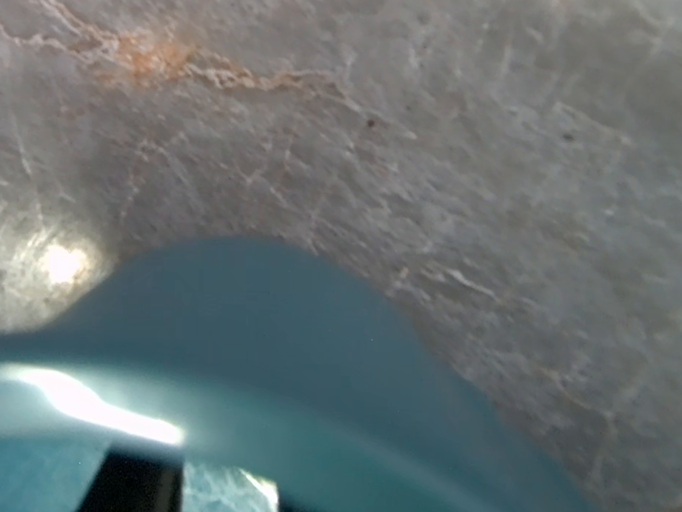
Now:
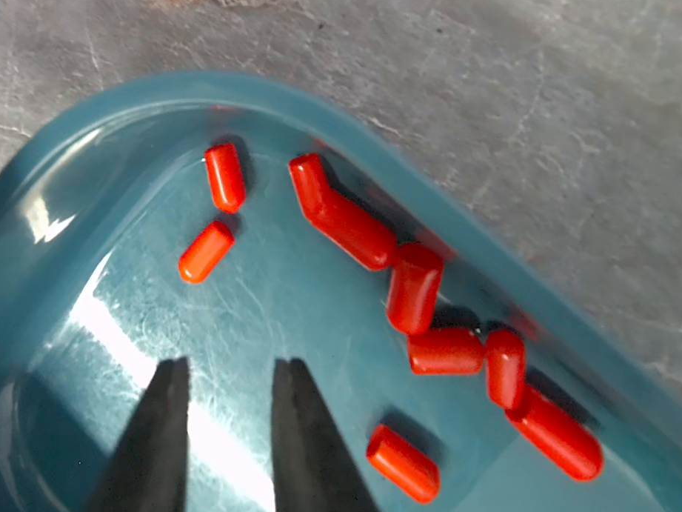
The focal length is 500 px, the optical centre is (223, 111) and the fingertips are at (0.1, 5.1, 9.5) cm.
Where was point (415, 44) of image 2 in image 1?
[526, 157]
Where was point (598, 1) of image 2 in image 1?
out of view
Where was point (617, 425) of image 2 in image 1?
out of view
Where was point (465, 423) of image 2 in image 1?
out of view
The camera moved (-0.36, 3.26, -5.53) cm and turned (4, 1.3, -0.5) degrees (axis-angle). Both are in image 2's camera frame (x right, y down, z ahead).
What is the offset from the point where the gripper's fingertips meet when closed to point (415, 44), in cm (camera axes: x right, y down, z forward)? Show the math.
Same point in image 1: (526, 157)
Lens distortion: small
With the camera's turn undone = (526, 157) rotated by (-4, -1.3, 0.5) degrees = (513, 194)
Shift in y = 194 - 44 = 150 px
Pixels from centre = 194 - 111 = 83 px
Depth = (focal length * move down - pixels from centre * move ahead) / shift = (500 * 3.26 - 83 * (-5.53)) / 150 = (1630 - (-458.99)) / 150 = 2088.99 / 150 = 13.9 cm
Right of the camera ~ 5.3 cm
Down from the camera ~ -1.7 cm
From the fingertips = (right, down, depth) - fingertips = (5.3, -1.7, 13.9) - (0.1, 5.1, 9.5) = (5.2, -6.8, 4.4) cm
Is that point where the fingertips would close? no
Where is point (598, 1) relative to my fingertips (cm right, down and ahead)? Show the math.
Same point in image 1: out of view, so can't triangulate
Depth ~ 13.8 cm
Right of the camera ~ 10.4 cm
Down from the camera ~ -2.8 cm
From the fingertips = (right, down, depth) - fingertips = (10.4, -2.8, 13.8) - (0.1, 5.1, 9.5) = (10.3, -7.9, 4.3) cm
Is that point where the fingertips would close? no
